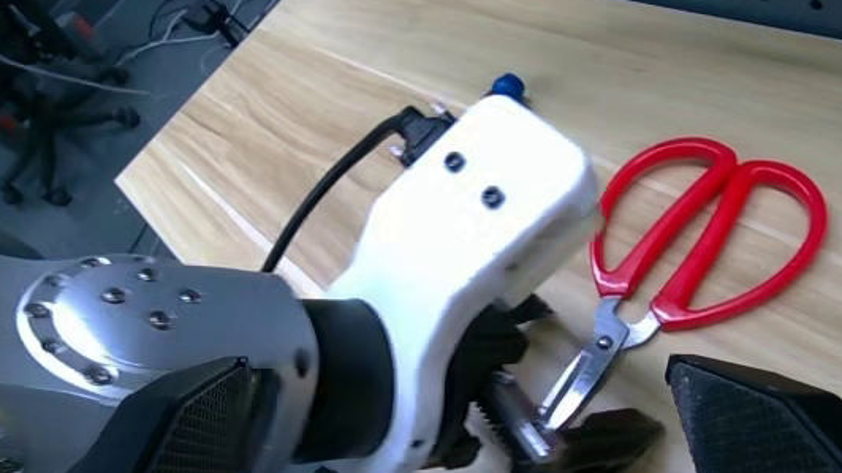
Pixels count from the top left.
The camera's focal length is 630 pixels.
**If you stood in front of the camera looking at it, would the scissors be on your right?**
No.

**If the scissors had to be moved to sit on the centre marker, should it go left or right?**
Left.

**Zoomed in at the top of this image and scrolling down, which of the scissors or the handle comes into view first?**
The scissors.

